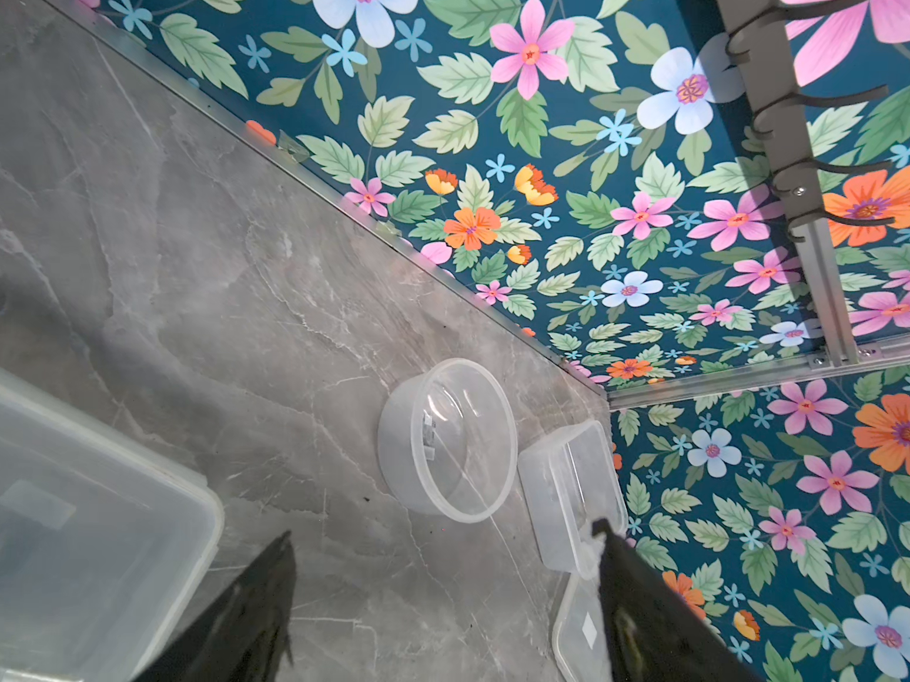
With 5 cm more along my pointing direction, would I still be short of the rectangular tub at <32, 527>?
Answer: Yes
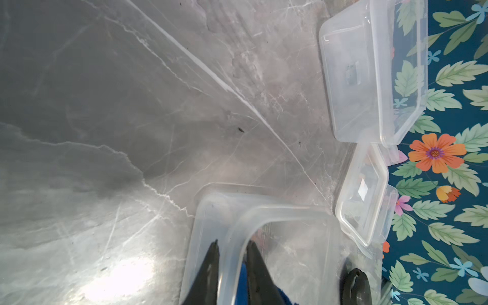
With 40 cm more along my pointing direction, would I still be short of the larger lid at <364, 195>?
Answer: No
